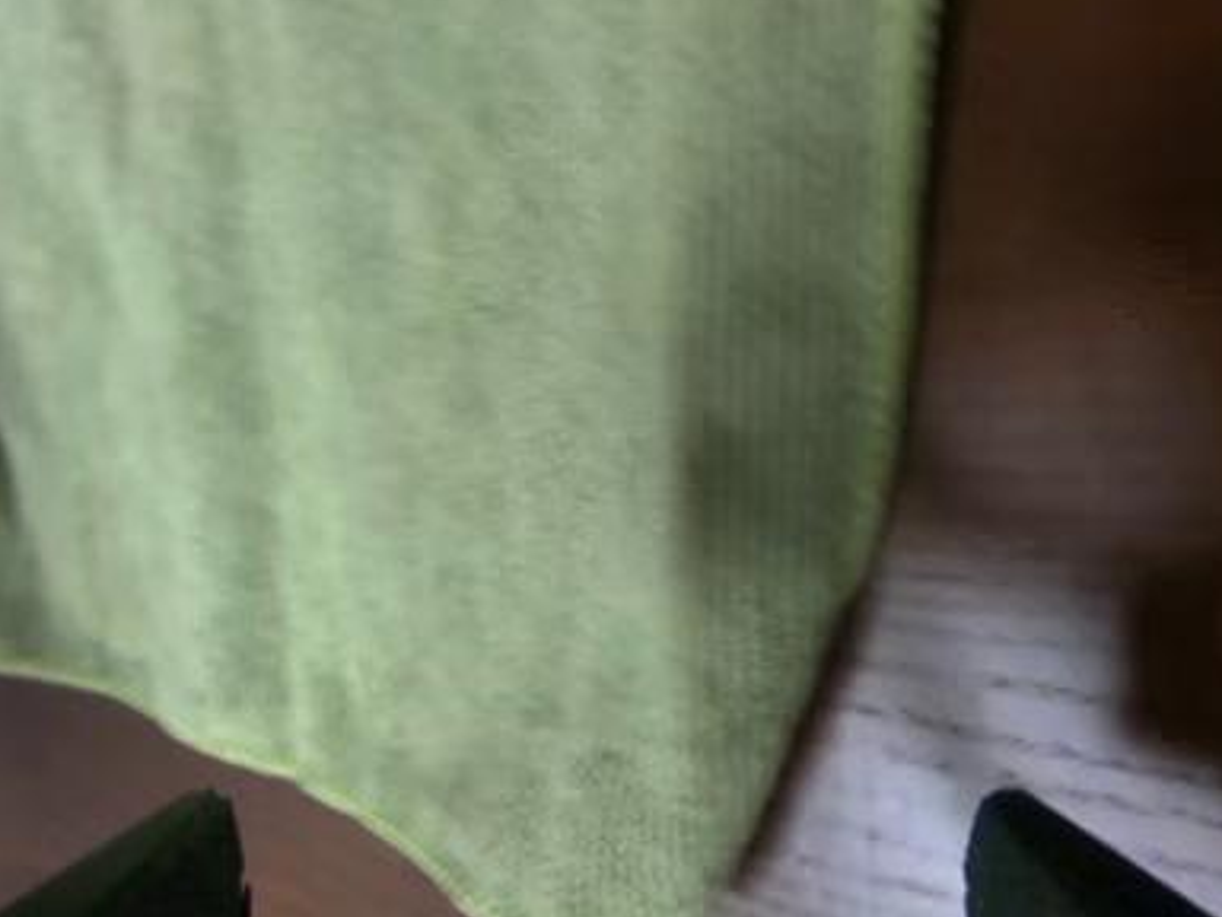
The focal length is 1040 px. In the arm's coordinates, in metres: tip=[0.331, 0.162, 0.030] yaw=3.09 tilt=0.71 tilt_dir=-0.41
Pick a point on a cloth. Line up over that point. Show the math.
Cloth: at (380, 224)
Where the gripper would land: (803, 725)
Offset right in the image ≈ -0.075 m
Offset up in the image ≈ 0.062 m
Image right, in the arm's axes = (cos(yaw), sin(yaw)) = (cos(3.09), sin(3.09)) = (-0.999, 0.052)
Image up, in the arm's axes = (-sin(yaw), cos(yaw)) = (-0.052, -0.999)
Move = offset right × image right + offset up × image up = -0.075 × (-0.999, 0.052) + 0.062 × (-0.052, -0.999) = (0.072, -0.066) m
Target = tip + move = (0.331, 0.162) + (0.072, -0.066) = (0.403, 0.096) m
Distance to move = √(0.072² + (-0.066)²) = 0.098 m
Lined up already (within 0.02 m)? 0.098 ≥ 0.02, so no
